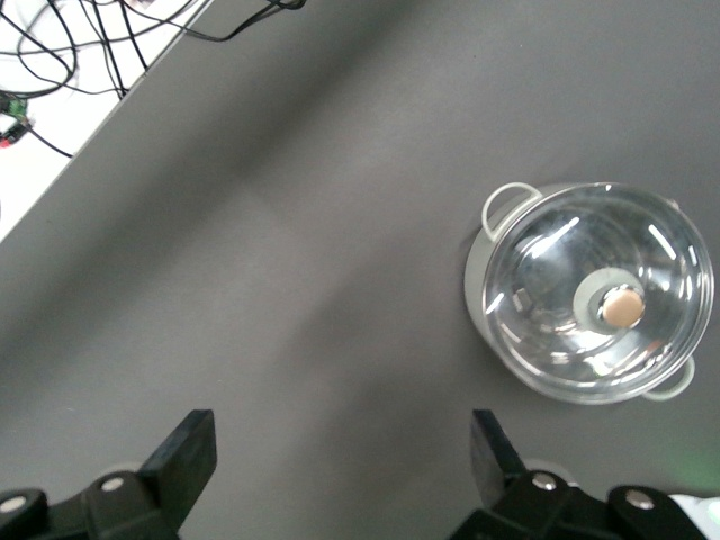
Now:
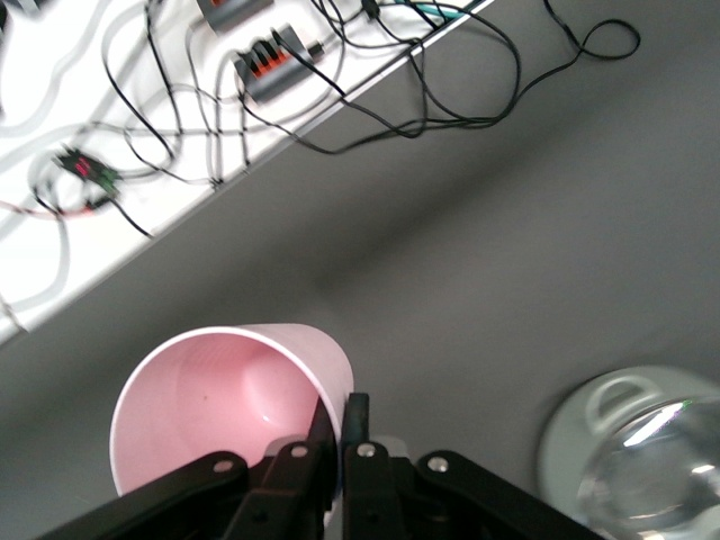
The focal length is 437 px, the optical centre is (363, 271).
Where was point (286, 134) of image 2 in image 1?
[176, 28]
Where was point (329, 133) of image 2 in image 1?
[215, 19]
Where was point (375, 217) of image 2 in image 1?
[275, 95]
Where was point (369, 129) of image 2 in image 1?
[253, 7]
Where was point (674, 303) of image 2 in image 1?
[569, 124]
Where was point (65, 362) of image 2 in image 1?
[21, 290]
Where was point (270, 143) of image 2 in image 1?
[162, 41]
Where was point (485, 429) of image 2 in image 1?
[414, 276]
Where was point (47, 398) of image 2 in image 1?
[13, 327]
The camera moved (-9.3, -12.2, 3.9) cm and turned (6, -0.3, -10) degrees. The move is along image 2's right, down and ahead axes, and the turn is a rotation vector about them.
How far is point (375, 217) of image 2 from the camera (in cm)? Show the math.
Match in image 1: (275, 95)
Lens distortion: small
Without the rotation = (275, 95) rotated by (-6, 0.3, 10) degrees = (307, 134)
Disparity in y = 134 − 217 = -83 px
Pixels from centre = 134 − 271 = -137 px
Depth = (focal length × move down − pixels from centre × move ahead) / disparity = (437 × (-12.2) − (-137) × 3.9) / (-83) = (-5331.4 − (-534.3)) / (-83) = -4797.1 / (-83) = 57.8 cm
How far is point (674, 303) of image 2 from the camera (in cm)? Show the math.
Match in image 1: (569, 124)
Lens distortion: small
Without the rotation = (569, 124) rotated by (-6, 0.3, 10) degrees = (585, 210)
Disparity in y = 210 − 303 = -93 px
Pixels from centre = 210 − 271 = -61 px
Depth = (focal length × move down − pixels from centre × move ahead) / disparity = (437 × (-12.2) − (-61) × 3.9) / (-93) = (-5331.4 − (-237.9)) / (-93) = -5093.5 / (-93) = 54.8 cm
